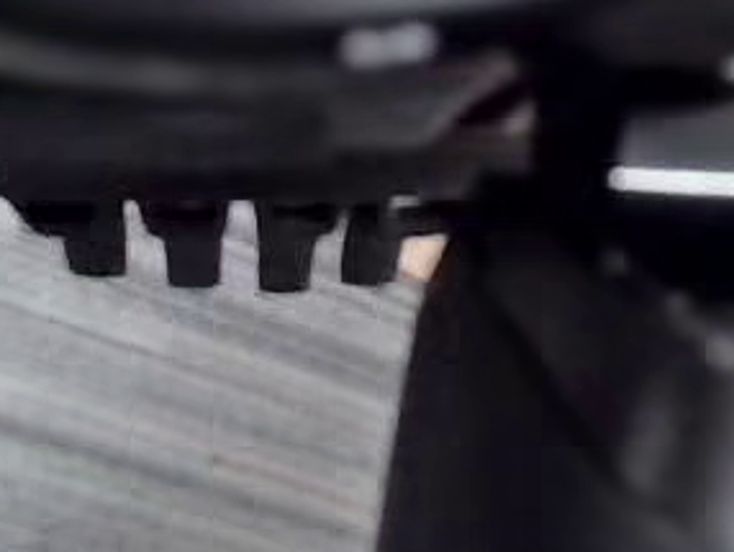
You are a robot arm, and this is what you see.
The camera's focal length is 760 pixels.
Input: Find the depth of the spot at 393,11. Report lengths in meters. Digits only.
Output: 0.047
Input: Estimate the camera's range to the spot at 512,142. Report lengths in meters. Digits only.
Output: 0.063
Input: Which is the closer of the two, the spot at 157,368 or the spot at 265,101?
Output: spot at 265,101
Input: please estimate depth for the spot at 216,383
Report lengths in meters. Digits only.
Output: 0.599
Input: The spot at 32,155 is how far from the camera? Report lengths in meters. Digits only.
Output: 0.058
